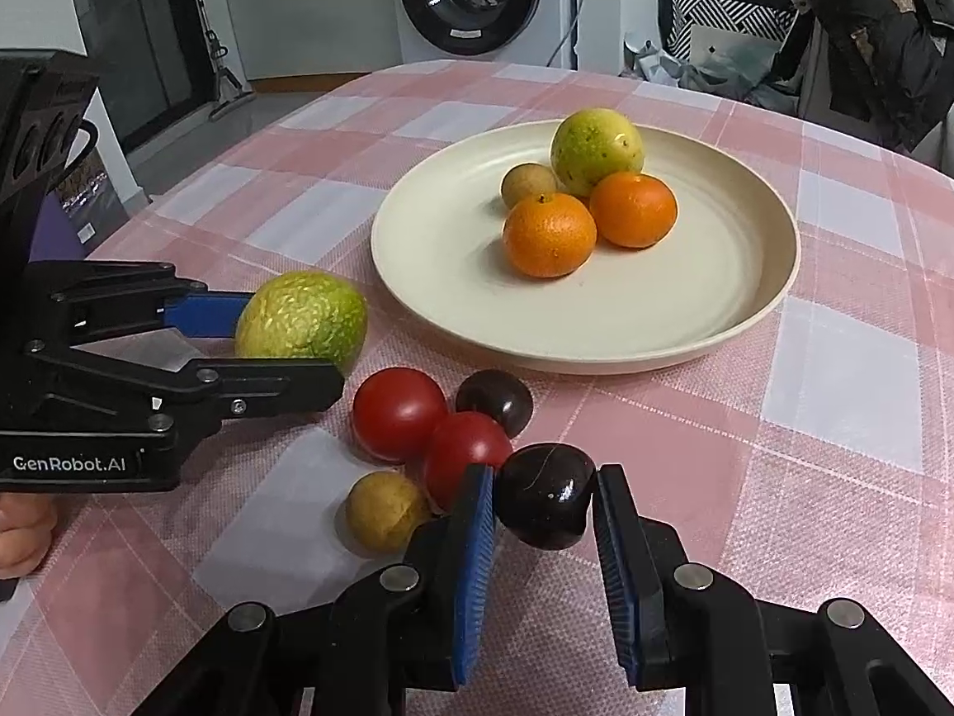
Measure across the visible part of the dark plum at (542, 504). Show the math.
True size ≈ 2.6 cm
Opposite edges: (538, 549), (548, 443)
Size in pixels = √((548 - 538)² + (549 - 443)²) = 106 px
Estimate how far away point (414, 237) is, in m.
0.236
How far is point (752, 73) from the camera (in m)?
1.466
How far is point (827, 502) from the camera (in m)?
0.152
